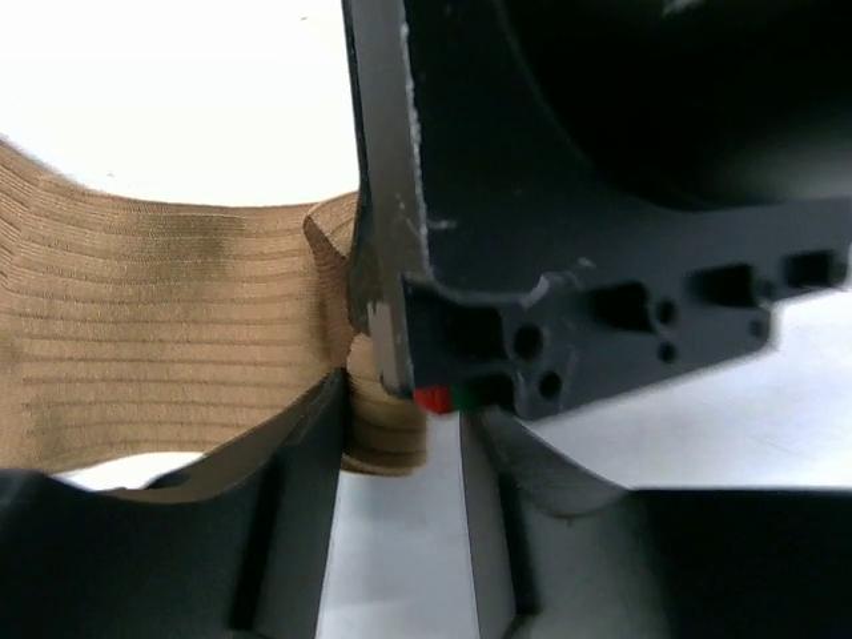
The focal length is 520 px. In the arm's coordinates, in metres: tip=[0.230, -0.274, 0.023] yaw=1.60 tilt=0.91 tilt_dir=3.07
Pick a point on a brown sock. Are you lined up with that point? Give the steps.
Brown sock: at (164, 326)
Where the gripper would land, going straight down: (399, 380)
Gap right in the picture ≈ -0.072 m
Gap up in the picture ≈ 0.016 m
Picture right, in the arm's axes = (cos(yaw), sin(yaw)) = (cos(1.60), sin(1.60)) = (-0.029, 1.000)
Picture up, in the arm's axes = (-sin(yaw), cos(yaw)) = (-1.000, -0.029)
Move = gap right × picture right + gap up × picture up = -0.072 × (-0.029, 1.000) + 0.016 × (-1.000, -0.029) = (-0.014, -0.072) m
Target = tip + move = (0.230, -0.274) + (-0.014, -0.072) = (0.216, -0.346) m
Distance to move = √((-0.014)² + (-0.072)²) = 0.073 m
Lined up (within 0.02 m)? 0.073 ≥ 0.02, so no
